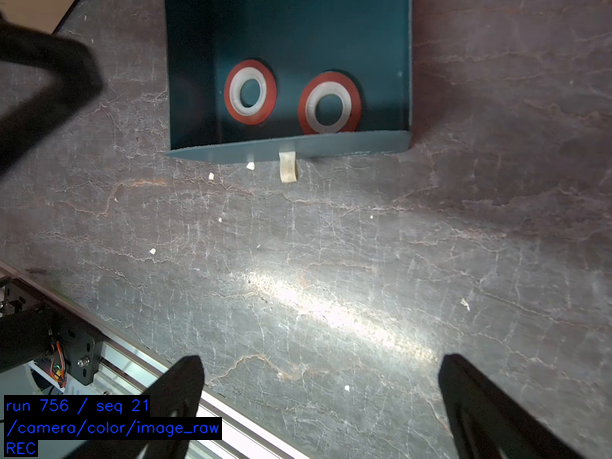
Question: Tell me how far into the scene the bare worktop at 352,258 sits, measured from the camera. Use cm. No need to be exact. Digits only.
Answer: 23

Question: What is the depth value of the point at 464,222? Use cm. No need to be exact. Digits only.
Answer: 19

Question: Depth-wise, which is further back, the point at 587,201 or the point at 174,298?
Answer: point at 174,298

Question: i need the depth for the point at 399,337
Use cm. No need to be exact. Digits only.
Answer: 22

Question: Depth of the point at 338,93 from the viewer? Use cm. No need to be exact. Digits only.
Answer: 21

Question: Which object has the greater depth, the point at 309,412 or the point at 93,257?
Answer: point at 93,257

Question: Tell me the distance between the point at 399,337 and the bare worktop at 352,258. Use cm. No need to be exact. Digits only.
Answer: 7

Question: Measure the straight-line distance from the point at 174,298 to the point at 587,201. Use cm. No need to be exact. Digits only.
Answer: 38

